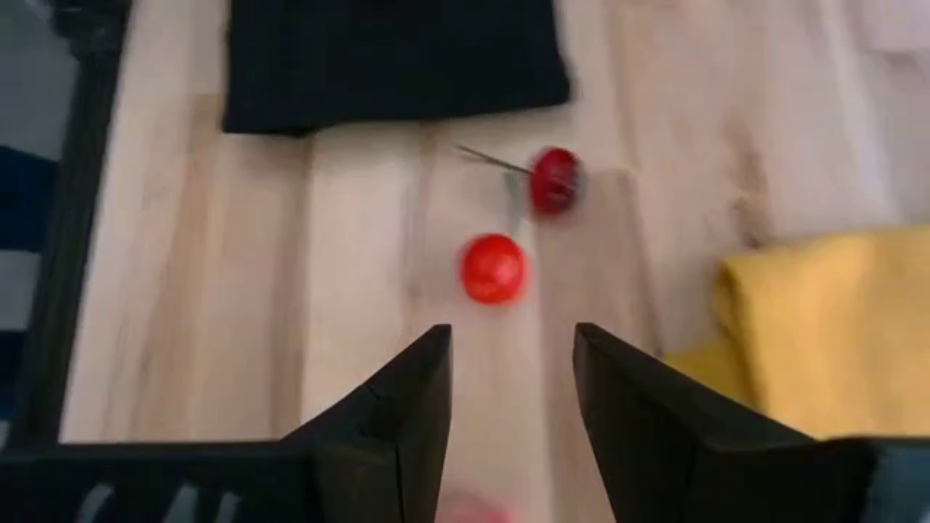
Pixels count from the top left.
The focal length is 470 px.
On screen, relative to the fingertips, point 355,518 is lower.
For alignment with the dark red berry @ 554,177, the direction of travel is right.
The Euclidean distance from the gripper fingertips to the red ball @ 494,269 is 0.056 m.
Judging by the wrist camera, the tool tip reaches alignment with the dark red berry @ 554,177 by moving up.
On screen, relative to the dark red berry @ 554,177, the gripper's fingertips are lower.
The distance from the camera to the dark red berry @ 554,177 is 0.166 m.
